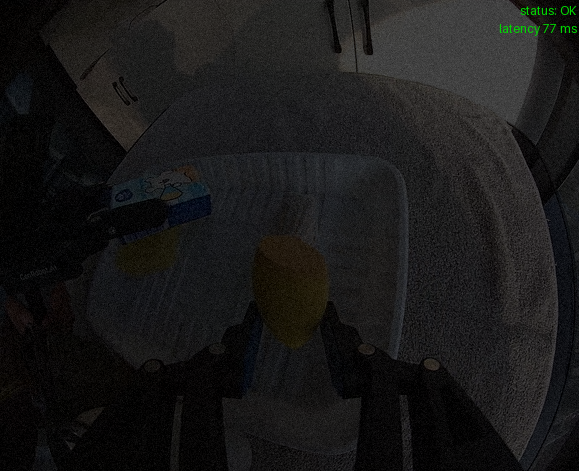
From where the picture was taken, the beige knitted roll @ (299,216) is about 161 millimetres away.
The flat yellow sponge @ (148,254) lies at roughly 168 millimetres from the camera.
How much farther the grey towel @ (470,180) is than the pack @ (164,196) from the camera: 24 millimetres.
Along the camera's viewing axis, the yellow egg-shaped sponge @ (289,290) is 95 millimetres out.
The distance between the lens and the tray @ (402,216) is 124 millimetres.
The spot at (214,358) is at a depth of 73 millimetres.
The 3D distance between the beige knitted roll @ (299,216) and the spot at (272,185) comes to 49 millimetres.
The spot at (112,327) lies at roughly 159 millimetres from the camera.
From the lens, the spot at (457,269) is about 130 millimetres away.
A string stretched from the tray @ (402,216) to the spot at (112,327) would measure 267 millimetres.
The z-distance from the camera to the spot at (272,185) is 189 millimetres.
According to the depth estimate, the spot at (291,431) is 94 millimetres from the camera.
